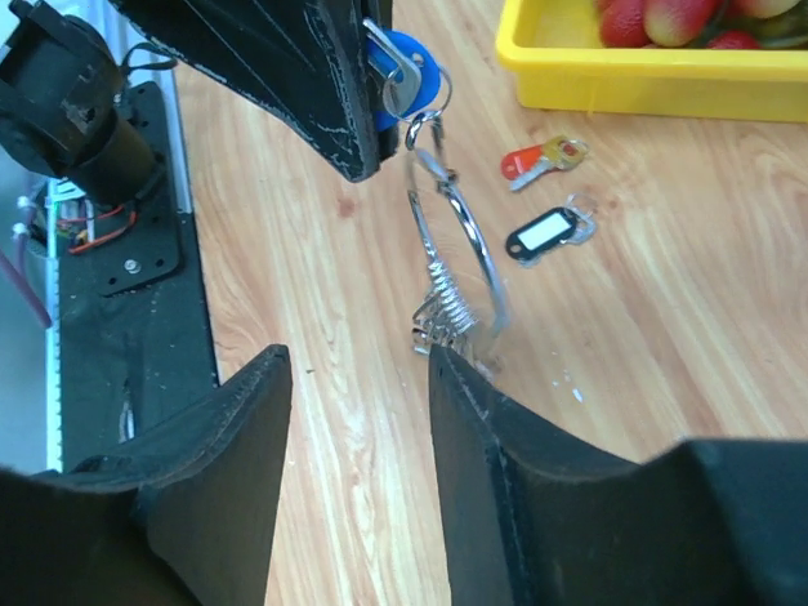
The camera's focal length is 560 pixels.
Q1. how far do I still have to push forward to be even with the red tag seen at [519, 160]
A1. The forward offset of the red tag seen at [519, 160] from the gripper's fingertips along the gripper's axis is 22.8 centimetres.

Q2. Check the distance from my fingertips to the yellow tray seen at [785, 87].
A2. Right now, the yellow tray seen at [785, 87] is 32.4 centimetres from the gripper tips.

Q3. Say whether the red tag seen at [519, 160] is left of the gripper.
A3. Nope.

